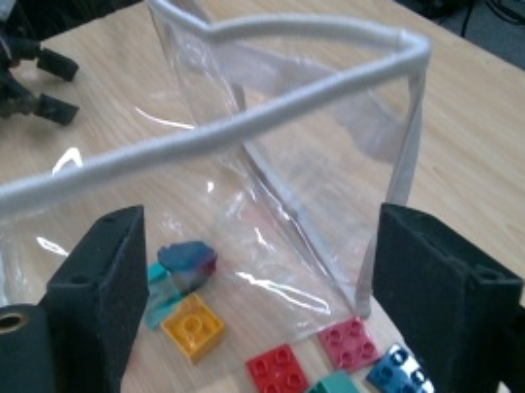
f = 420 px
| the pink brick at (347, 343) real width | 0.032 m |
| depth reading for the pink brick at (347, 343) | 0.285 m |
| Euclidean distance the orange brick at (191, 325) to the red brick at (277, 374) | 0.064 m |
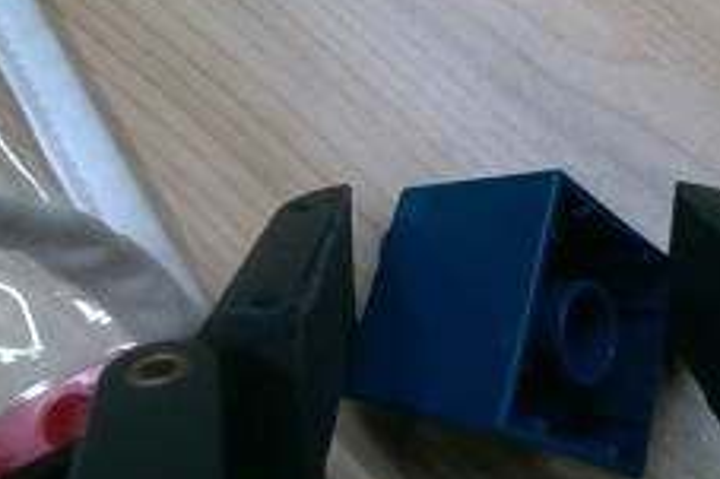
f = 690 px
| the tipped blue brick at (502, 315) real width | 0.037 m |
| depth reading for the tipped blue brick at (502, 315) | 0.076 m |
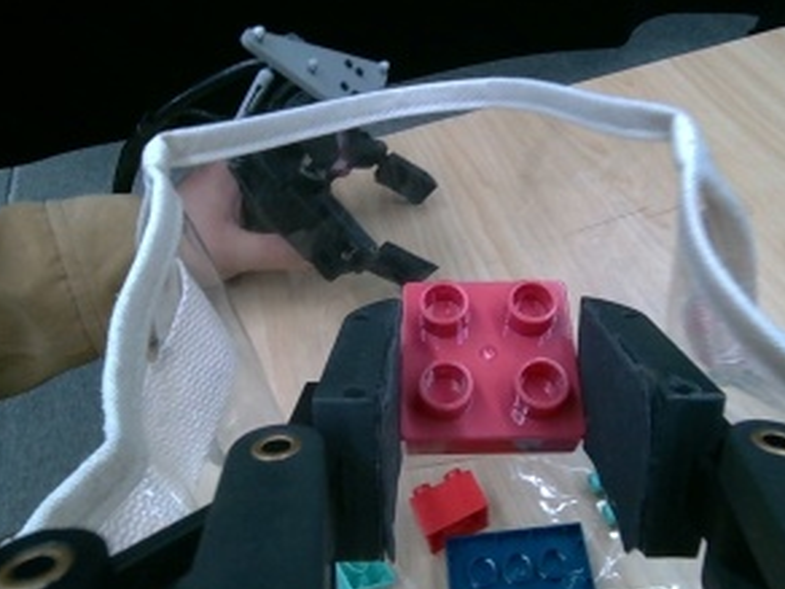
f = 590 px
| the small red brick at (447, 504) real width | 0.034 m |
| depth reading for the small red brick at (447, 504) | 0.263 m |
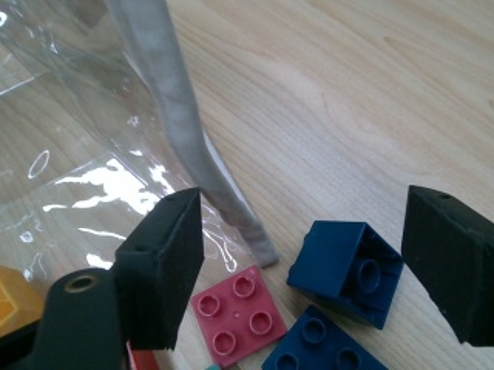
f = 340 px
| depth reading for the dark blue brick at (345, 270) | 0.121 m |
